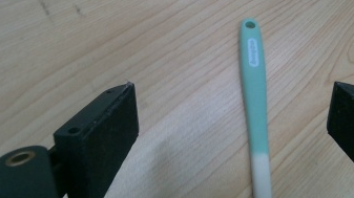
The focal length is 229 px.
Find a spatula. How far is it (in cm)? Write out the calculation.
Pixel: (255, 91)
Opposite edges: (245, 113), (265, 111)
Apparent size = sqrt((265 - 245)^2 + (113 - 111)^2) = 20 px
Physical size: about 1.4 cm
Depth = focal length * physical size / apparent size = 229 * 1.4 / 20 = 16.0 cm
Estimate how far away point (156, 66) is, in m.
0.167
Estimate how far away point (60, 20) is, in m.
0.181
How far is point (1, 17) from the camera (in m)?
0.179
